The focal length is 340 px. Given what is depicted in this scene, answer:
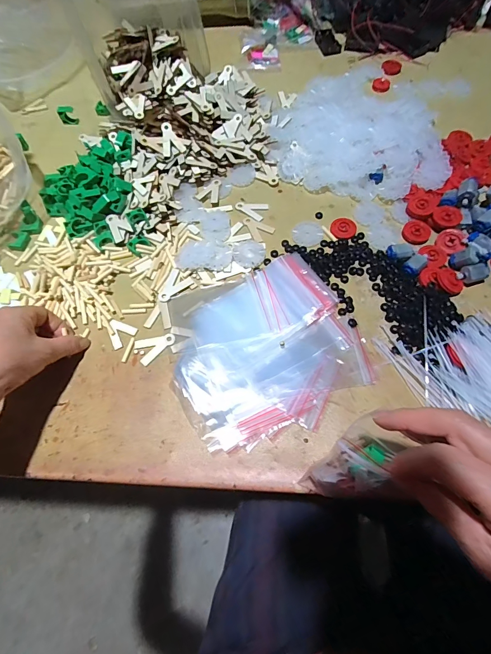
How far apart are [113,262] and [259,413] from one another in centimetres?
26.1

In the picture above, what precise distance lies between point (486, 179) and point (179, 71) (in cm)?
47.6

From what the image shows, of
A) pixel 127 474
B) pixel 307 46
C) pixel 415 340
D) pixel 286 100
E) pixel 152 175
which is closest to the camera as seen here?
pixel 127 474

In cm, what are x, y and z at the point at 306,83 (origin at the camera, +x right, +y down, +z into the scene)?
(10.0, -40.4, 56.6)

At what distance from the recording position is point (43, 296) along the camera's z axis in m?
0.411

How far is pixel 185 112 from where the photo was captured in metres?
0.499

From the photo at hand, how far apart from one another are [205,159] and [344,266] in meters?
0.249

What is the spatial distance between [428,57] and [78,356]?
2.367ft

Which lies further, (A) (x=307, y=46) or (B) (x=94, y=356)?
(A) (x=307, y=46)

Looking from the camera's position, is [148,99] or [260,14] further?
[260,14]

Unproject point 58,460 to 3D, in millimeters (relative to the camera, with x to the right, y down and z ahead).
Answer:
(-183, 131, 335)

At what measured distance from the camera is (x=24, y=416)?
1.173ft

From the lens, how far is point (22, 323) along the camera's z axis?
0.327 meters

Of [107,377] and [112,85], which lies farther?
[112,85]

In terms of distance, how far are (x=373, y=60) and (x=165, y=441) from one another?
2.236 feet

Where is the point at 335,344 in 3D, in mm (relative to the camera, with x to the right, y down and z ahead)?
(97, 18, 368)

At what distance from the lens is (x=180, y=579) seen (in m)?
0.877

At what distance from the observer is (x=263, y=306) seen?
0.386 m

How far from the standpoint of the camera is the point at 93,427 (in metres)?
0.349

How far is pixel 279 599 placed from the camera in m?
0.358

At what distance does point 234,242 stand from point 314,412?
0.232m

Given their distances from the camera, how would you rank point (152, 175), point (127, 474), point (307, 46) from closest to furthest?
point (127, 474) < point (152, 175) < point (307, 46)

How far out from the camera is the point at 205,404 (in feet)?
1.141
